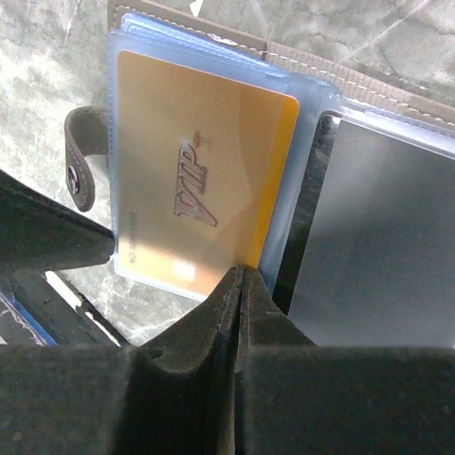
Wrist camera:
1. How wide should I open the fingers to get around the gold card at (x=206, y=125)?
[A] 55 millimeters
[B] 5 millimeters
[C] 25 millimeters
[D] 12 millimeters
[A] 55 millimeters
